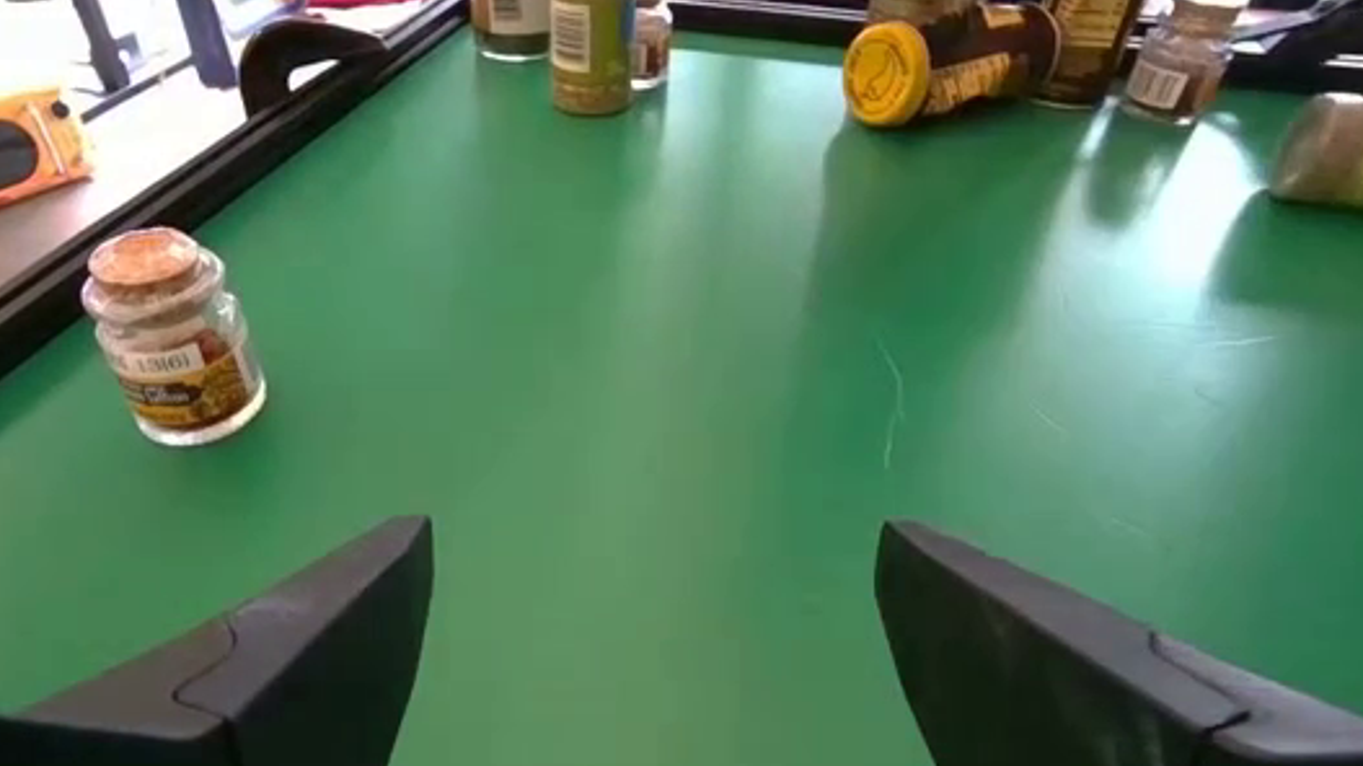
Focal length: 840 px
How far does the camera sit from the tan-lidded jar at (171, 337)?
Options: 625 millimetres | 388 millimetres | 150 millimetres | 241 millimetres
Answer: 241 millimetres
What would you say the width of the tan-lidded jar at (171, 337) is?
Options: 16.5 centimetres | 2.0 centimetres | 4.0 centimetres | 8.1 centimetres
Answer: 4.0 centimetres
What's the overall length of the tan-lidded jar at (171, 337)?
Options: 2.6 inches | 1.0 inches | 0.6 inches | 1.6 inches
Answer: 2.6 inches
